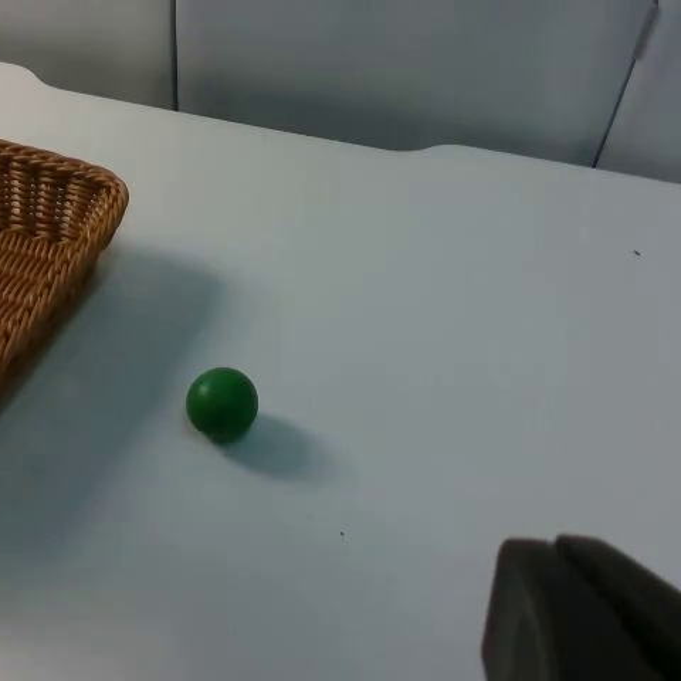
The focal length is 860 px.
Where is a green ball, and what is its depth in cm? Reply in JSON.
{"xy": [222, 397], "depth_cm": 51.6}
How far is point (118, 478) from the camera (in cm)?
51.4
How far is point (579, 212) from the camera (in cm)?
73.2
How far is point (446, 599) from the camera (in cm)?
46.6
